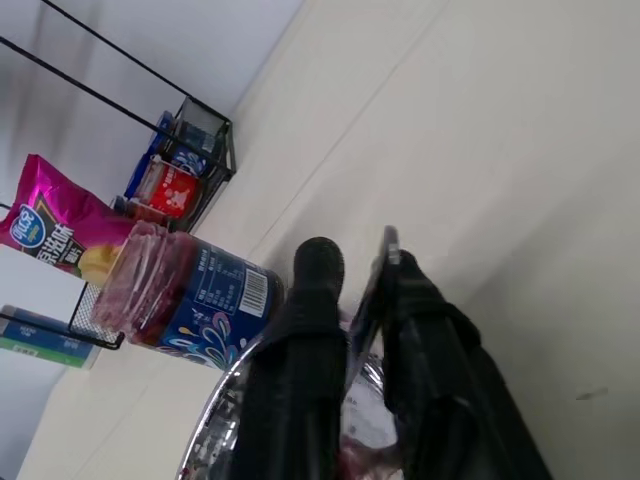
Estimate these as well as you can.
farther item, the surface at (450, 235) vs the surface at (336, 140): surface at (336, 140)
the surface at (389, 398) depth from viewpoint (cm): 7.6
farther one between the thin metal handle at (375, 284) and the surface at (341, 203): surface at (341, 203)
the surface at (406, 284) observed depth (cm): 8.0
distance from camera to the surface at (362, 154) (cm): 21.7
